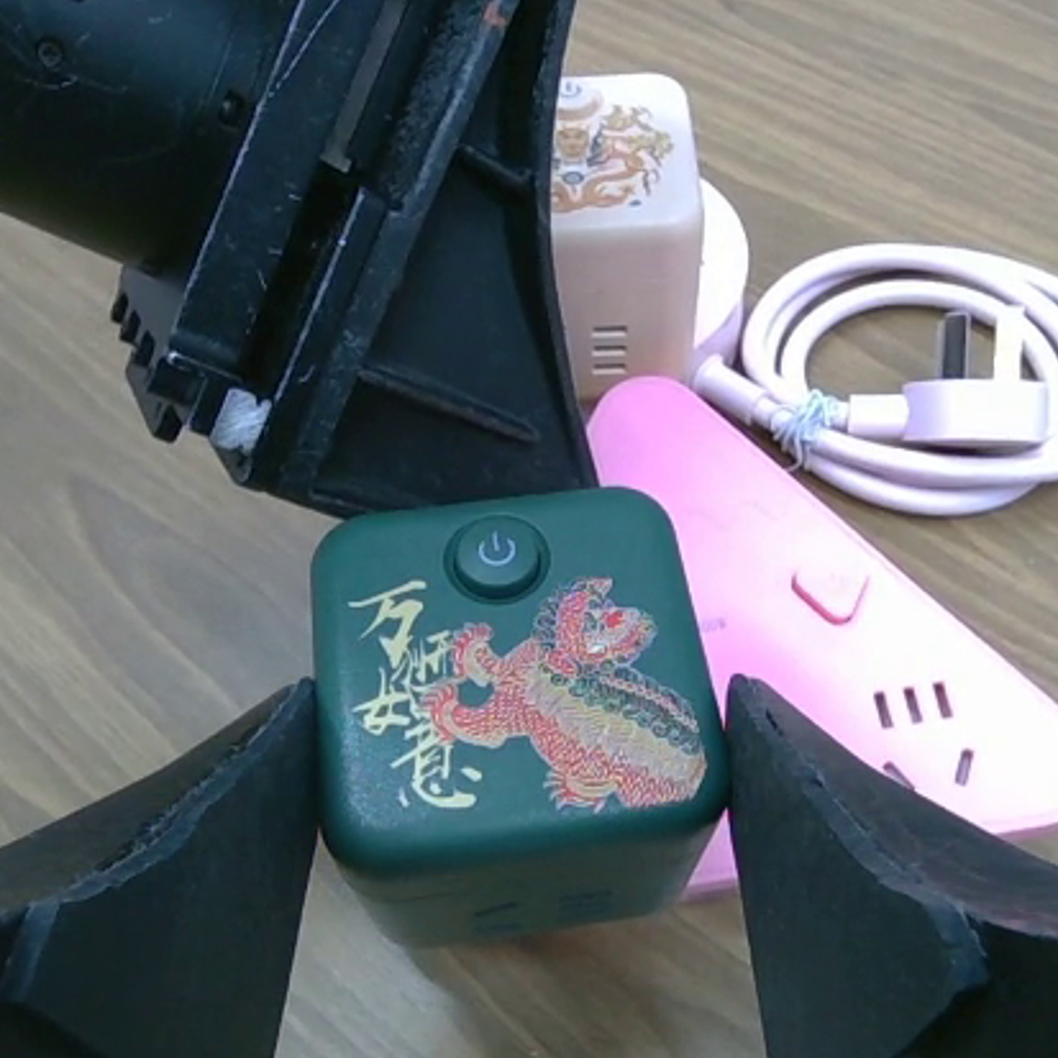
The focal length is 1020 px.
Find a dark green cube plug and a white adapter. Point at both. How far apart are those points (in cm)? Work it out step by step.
Dark green cube plug: at (523, 744), depth: about 13.4 cm
White adapter: at (626, 188), depth: about 21.4 cm
Offset across the image: about 10.6 cm
Depth offset = 21.4 - 13.4 = 8.0 cm
Distance = sqrt(offset across the image^2 + depth offset^2) = sqrt(10.6^2 + 8.0^2) = 13.3 cm
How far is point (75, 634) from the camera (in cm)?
27.0
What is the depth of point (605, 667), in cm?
13.9
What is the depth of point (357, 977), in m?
0.220
